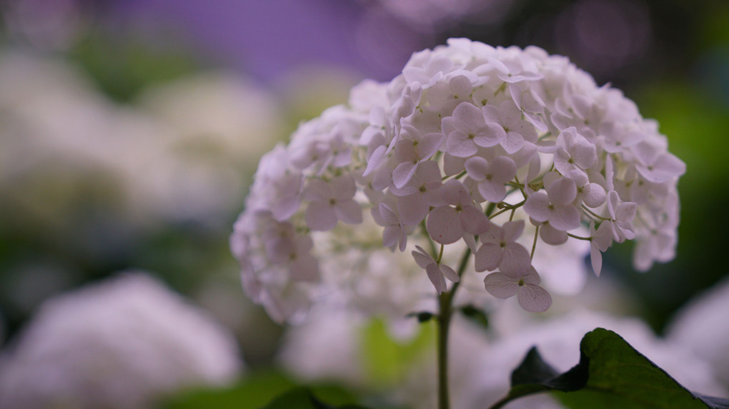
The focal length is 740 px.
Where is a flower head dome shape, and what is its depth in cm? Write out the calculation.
Pixel: (464, 177)
Edges: (241, 213), (664, 144)
Size in the image = sqrt((664 - 241)**2 + (213 - 144)**2) = 429 px
Physical size ~ 16.5 cm
Distance from the camera = focal length * physical size / size in the image = 740 * 16.5 / 429 = 28.5 cm
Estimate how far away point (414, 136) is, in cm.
27.1
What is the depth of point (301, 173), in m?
0.298
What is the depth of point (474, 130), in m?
0.268
